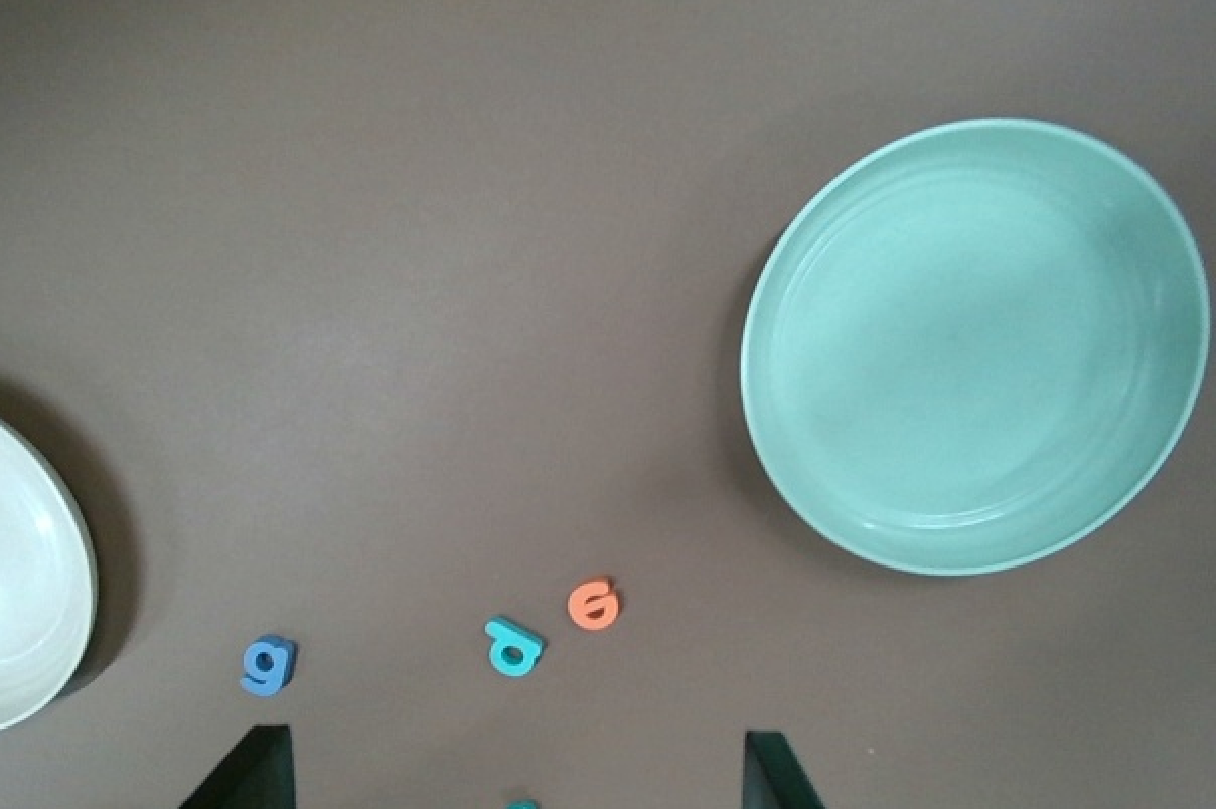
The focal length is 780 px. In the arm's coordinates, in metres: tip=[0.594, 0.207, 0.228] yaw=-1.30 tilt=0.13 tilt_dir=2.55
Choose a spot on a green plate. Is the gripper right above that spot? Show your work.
Green plate: pixel (977, 341)
Going straight down, the gripper lands at: (596, 492)
Error right in the image ≈ 0.177 m
Error up in the image ≈ 0.074 m
Image right, in the arm's axes = (cos(yaw), sin(yaw)) = (cos(-1.30), sin(-1.30)) = (0.267, -0.964)
Image up, in the arm's axes = (-sin(yaw), cos(yaw)) = (0.964, 0.267)
Move = error right × image right + error up × image up = 0.177 × (0.267, -0.964) + 0.074 × (0.964, 0.267) = (0.119, -0.151) m
Goal = tip + move = (0.594, 0.207) + (0.119, -0.151) = (0.713, 0.056) m
Distance to move = √(0.119² + (-0.151)²) = 0.192 m
Lined up (within 0.02 m)? 0.192 ≥ 0.02, so no
